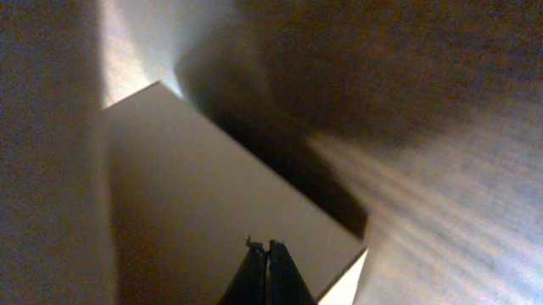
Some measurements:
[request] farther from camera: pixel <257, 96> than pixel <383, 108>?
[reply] Yes
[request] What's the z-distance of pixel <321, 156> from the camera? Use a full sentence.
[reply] Pixel <321, 156> appears at a camera distance of 0.123 m.
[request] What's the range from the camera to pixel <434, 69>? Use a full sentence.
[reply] The estimated depth of pixel <434, 69> from the camera is 0.066 m.
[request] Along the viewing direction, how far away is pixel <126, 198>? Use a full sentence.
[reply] The range from the camera to pixel <126, 198> is 0.125 m.
